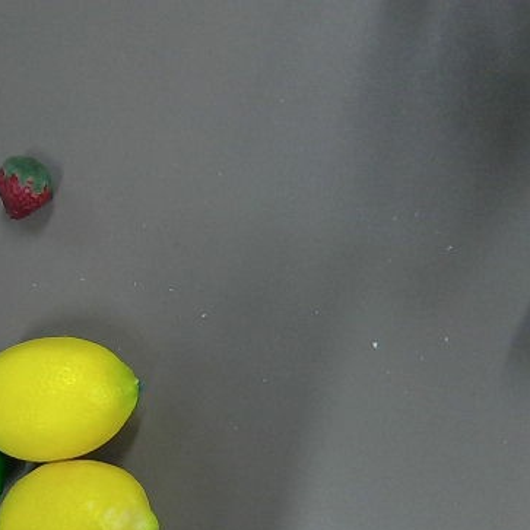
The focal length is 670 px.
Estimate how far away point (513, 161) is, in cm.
36.2
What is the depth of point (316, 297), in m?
0.378
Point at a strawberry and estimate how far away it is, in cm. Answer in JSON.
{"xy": [24, 183], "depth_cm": 38.5}
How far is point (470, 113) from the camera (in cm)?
36.8
